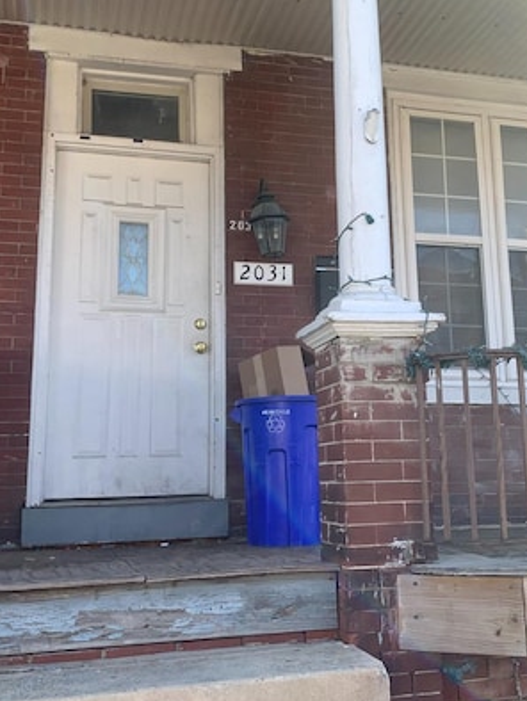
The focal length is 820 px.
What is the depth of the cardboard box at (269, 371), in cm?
389.5
